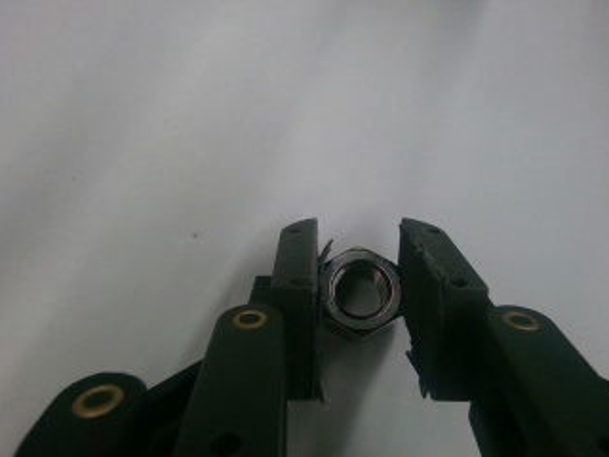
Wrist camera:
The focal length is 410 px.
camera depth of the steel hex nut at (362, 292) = 3.8 in.
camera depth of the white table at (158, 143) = 4.9 in.
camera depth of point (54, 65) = 5.1 in.
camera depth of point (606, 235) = 5.4 in.
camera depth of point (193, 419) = 2.0 in.
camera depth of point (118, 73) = 5.2 in.
